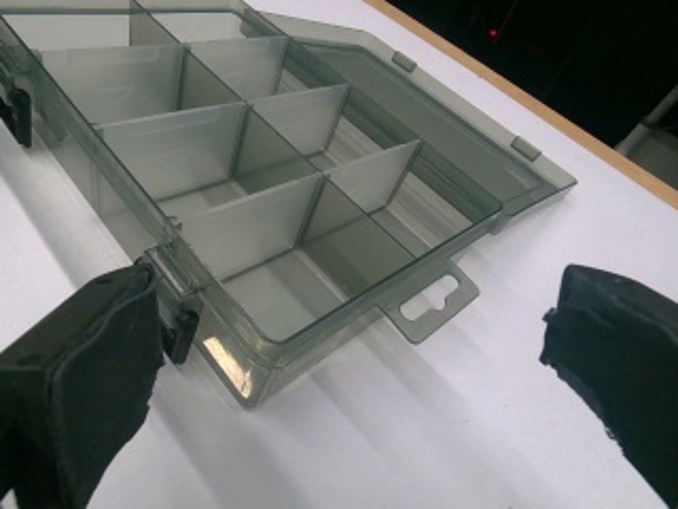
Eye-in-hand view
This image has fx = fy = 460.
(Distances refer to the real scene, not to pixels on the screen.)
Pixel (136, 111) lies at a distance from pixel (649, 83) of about 175.7 centimetres.
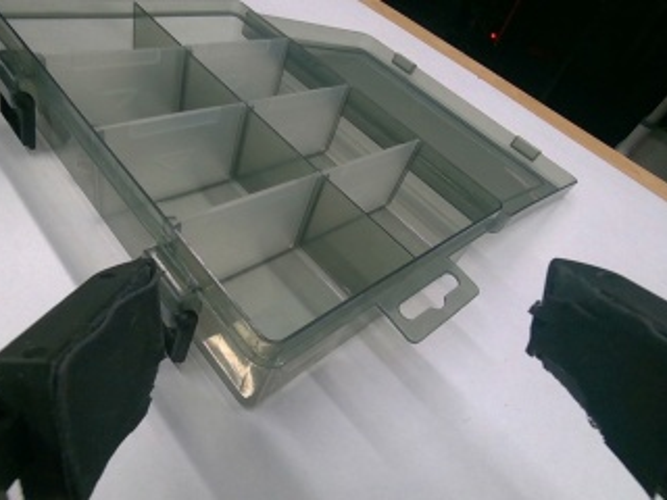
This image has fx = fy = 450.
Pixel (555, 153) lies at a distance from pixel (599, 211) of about 6.6 centimetres.
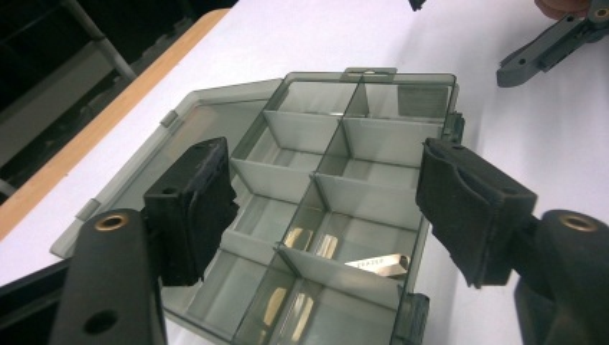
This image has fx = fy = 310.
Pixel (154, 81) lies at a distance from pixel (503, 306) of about 49.2 centimetres.
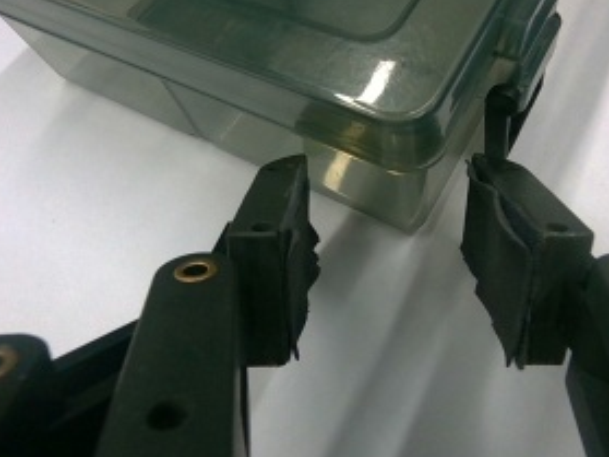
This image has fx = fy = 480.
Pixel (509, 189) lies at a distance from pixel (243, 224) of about 4.4 centimetres.
